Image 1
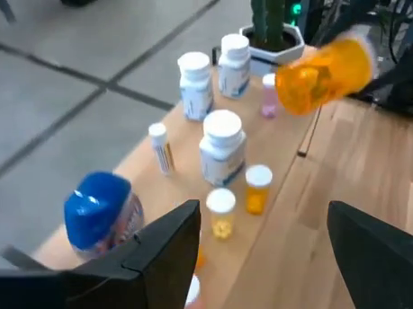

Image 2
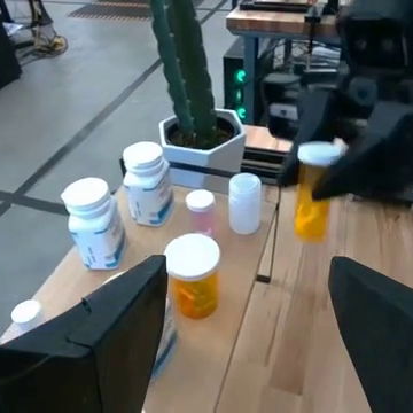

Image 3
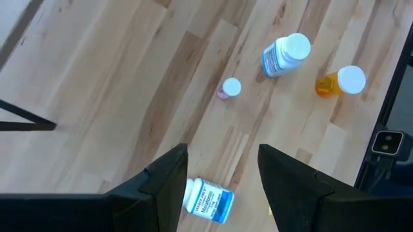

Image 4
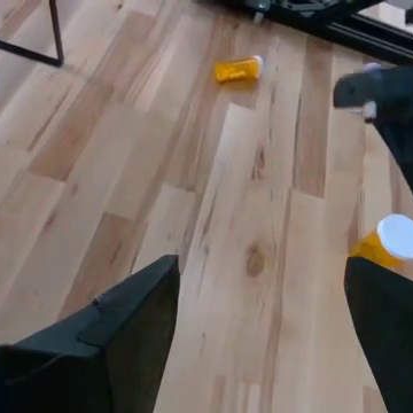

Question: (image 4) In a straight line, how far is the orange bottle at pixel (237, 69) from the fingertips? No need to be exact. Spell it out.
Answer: Seventeen inches.

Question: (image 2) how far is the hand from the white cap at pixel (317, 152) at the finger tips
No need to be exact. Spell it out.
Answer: Five inches.

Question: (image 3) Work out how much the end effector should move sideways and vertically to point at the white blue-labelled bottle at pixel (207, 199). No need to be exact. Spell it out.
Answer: Left by zero inches, down by six inches.

